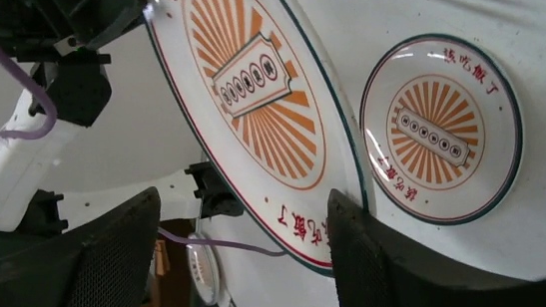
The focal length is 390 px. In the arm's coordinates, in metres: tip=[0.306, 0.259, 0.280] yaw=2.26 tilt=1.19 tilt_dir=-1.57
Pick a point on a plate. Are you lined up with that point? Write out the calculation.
Plate: at (442, 127)
Where the gripper would land if it went straight down: (315, 183)
Gap right in the picture ≈ -0.112 m (measured parallel to the ground, though from here the point appears right of the landing spot)
Gap up in the picture ≈ -0.014 m (measured parallel to the ground, though from here the point appears above the landing spot)
Picture right, in the arm's axes = (cos(yaw), sin(yaw)) = (cos(2.26), sin(2.26)) = (-0.636, 0.772)
Picture up, in the arm's axes = (-sin(yaw), cos(yaw)) = (-0.772, -0.636)
Move = gap right × picture right + gap up × picture up = -0.112 × (-0.636, 0.772) + (-0.014) × (-0.772, -0.636) = (0.082, -0.078) m
Goal = tip + move = (0.306, 0.259) + (0.082, -0.078) = (0.388, 0.181) m
Distance to move = √(0.082² + (-0.078)²) = 0.113 m
Lined up (within 0.02 m)? 0.113 ≥ 0.02, so no
